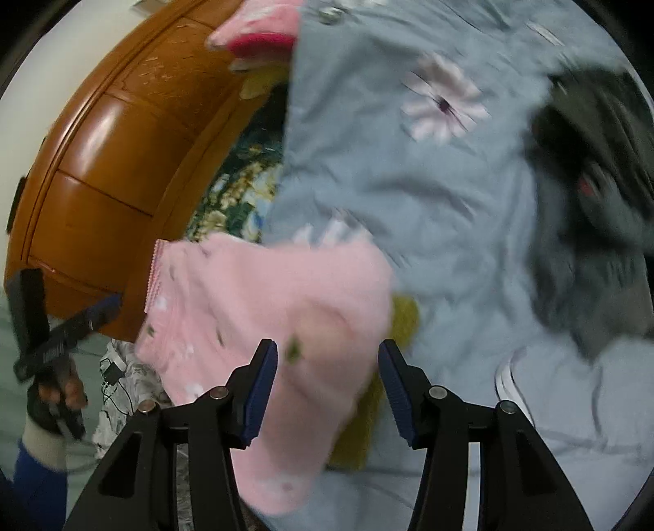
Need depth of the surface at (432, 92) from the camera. roughly 247mm
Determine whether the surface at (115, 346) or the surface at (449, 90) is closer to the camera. the surface at (449, 90)
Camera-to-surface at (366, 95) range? roughly 280mm
